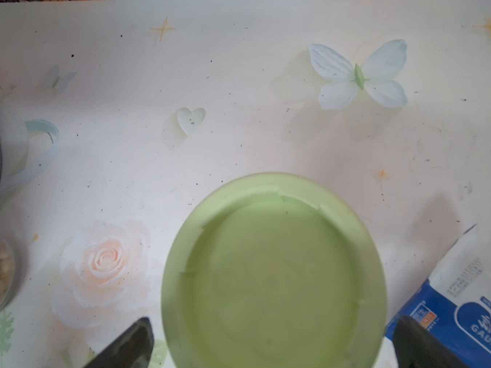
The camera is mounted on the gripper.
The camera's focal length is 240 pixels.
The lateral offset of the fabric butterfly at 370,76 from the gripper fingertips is 4.0 inches right.
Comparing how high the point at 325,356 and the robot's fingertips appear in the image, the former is lower.
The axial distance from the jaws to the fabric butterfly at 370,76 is 8.6 inches.
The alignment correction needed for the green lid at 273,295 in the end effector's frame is 0.0 inches left and 0.6 inches up.
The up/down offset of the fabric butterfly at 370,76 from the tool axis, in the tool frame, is 2.8 inches up.
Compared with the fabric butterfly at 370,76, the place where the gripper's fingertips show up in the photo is lower.
